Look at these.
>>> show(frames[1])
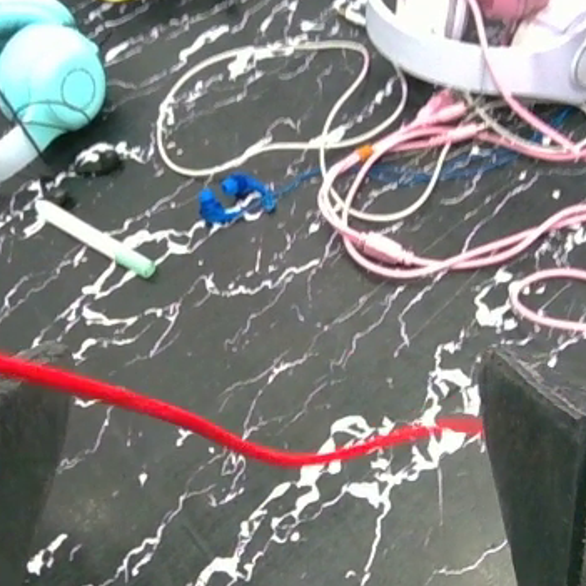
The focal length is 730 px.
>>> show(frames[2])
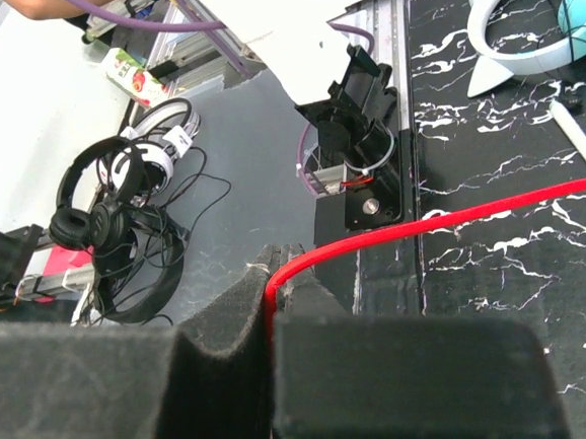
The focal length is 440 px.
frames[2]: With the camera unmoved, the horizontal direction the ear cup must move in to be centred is right.
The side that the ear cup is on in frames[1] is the left.
